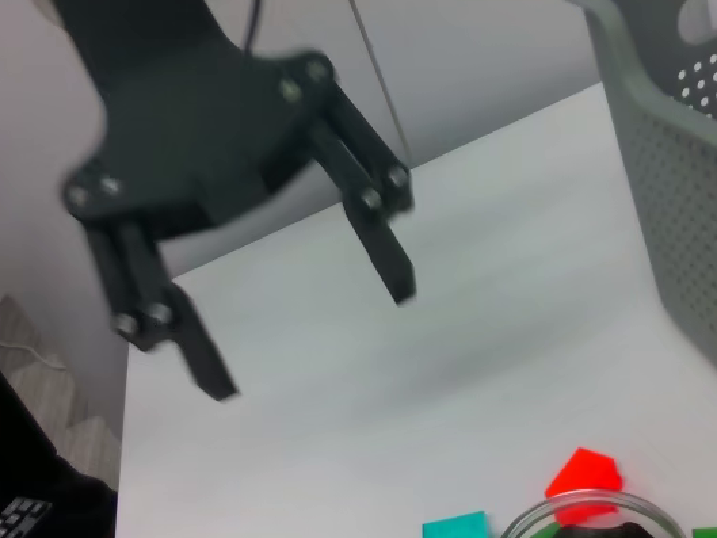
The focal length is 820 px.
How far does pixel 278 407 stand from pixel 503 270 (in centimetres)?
18.0

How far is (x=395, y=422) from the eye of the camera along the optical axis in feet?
1.574

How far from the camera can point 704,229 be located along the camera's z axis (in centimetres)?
35.4

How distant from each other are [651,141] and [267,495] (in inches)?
11.05

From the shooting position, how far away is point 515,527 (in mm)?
327

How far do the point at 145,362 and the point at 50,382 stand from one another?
70.99 inches

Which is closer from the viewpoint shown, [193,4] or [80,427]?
[193,4]

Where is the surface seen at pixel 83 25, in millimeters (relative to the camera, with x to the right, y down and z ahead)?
(-99, -88, 304)

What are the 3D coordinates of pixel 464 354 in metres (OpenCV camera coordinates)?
(0.066, 0.053, 0.509)

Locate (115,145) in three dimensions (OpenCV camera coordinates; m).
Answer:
(-0.087, -0.044, 0.299)

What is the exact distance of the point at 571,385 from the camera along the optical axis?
449 mm

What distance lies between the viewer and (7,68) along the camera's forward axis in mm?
687

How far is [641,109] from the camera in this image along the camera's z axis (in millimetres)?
346

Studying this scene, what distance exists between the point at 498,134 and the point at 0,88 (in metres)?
0.430

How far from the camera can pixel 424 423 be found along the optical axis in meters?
0.469

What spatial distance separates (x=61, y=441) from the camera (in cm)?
202.5

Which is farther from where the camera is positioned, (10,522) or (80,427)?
(80,427)

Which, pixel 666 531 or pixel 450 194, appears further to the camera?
pixel 450 194

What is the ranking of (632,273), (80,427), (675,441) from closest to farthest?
(675,441)
(632,273)
(80,427)

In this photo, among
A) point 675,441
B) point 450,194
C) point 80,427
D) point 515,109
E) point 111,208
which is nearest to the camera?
point 111,208

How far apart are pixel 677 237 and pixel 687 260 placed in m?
0.012

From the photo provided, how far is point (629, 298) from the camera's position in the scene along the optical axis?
49.2 cm

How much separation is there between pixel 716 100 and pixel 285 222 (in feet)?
1.432
